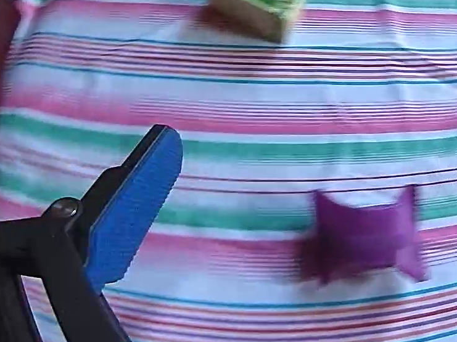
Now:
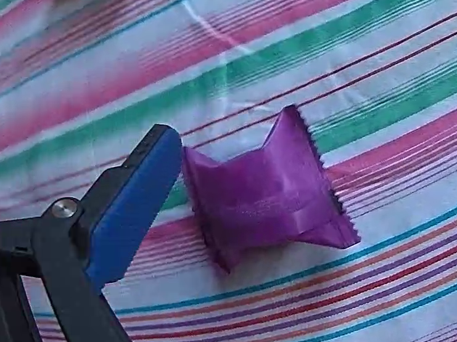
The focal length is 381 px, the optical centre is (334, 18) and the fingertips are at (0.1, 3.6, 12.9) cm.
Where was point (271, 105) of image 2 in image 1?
[379, 181]
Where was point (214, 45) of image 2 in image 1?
[344, 126]
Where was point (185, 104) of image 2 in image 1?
[312, 160]
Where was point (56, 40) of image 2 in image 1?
[187, 58]
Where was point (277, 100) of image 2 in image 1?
[384, 179]
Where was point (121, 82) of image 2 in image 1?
[254, 122]
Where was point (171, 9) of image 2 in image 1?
[311, 85]
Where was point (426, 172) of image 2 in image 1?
out of view
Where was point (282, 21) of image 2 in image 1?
[397, 128]
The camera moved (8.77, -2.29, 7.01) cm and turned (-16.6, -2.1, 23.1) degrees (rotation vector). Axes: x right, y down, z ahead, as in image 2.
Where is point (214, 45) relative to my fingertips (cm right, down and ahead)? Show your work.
Same point in image 1: (344, 126)
Lens distortion: small
With the camera's turn undone = (344, 126) rotated by (16.6, 2.1, -23.1) degrees = (376, 1)
Disparity in x = 376 - 214 = 162 px
Pixels from centre = 376 - 334 = 42 px
Depth = (focal length * move right - pixels from centre * move ahead) / disparity = (381 * 8.77 - 42 * 7.01) / 162 = (3341.37 - 294.42) / 162 = 3046.95 / 162 = 18.8 cm
Right of the camera ≈ -6.2 cm
Down from the camera ≈ 1.4 cm
From the fingertips = (right, down, depth) - fingertips = (-6.2, 1.4, 18.8) - (0.1, 3.6, 12.9) = (-6.3, -2.2, 5.9) cm
Is that point where the fingertips would close? no
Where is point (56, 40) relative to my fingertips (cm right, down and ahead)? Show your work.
Same point in image 1: (187, 58)
Lens distortion: too large to triangulate
Depth ≈ 19.4 cm
Right of the camera ≈ -17.7 cm
Down from the camera ≈ 1.4 cm
From the fingertips = (right, down, depth) - fingertips = (-17.7, 1.4, 19.4) - (0.1, 3.6, 12.9) = (-17.8, -2.2, 6.5) cm
Is that point where the fingertips would close? no
